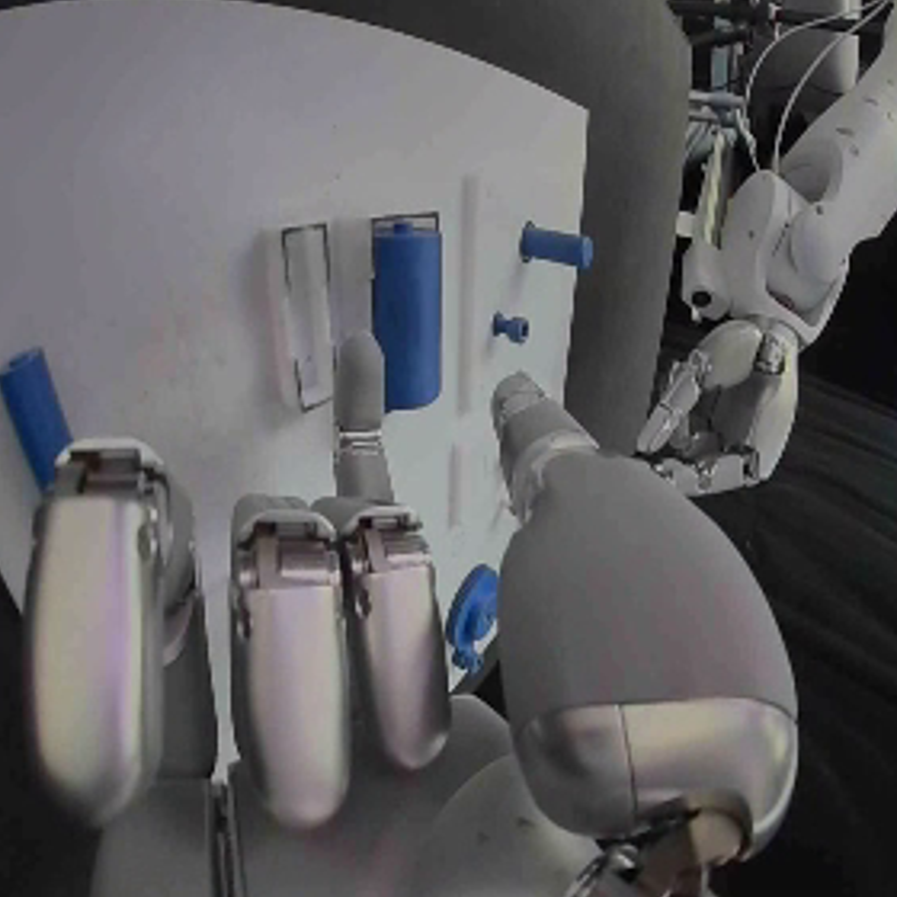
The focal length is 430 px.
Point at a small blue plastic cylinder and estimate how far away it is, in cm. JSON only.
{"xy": [408, 264], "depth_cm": 15.4}
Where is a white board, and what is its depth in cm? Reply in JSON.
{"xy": [107, 184], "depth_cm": 9.0}
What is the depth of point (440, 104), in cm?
17.9
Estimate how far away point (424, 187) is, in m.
0.186
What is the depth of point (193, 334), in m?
0.125
